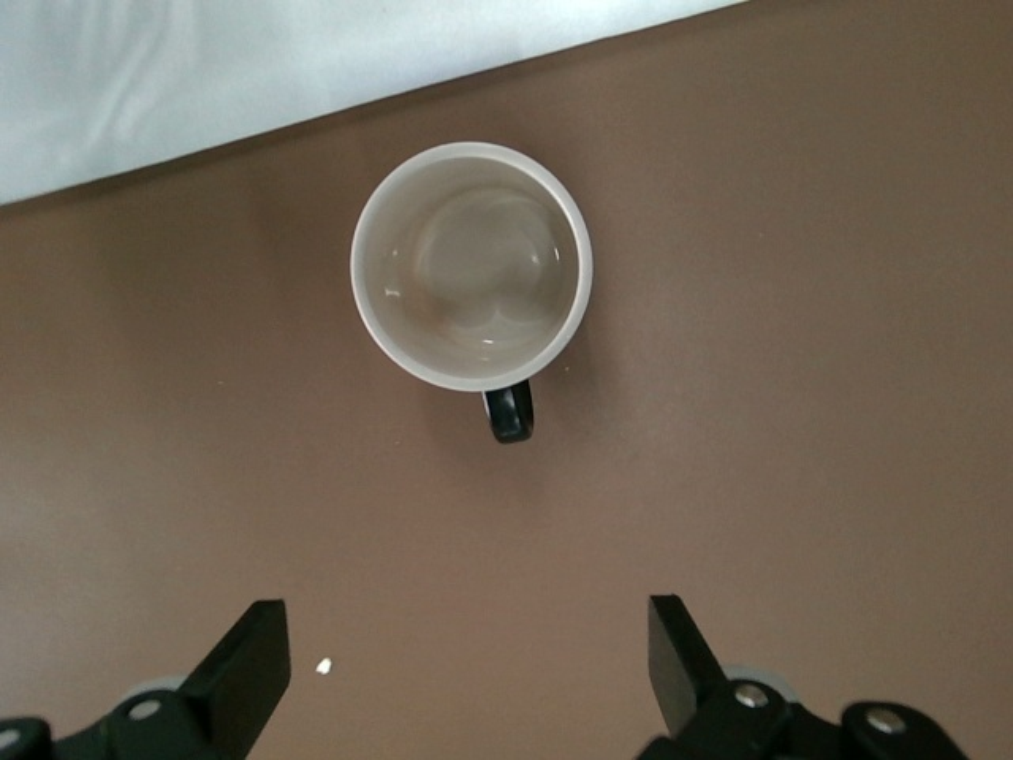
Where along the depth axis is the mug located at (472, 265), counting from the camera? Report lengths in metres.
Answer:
roughly 0.32 m
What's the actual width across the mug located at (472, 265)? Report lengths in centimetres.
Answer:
roughly 10 cm
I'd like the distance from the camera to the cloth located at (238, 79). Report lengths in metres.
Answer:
roughly 0.32 m
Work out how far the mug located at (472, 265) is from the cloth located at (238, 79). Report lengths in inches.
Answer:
roughly 6 in
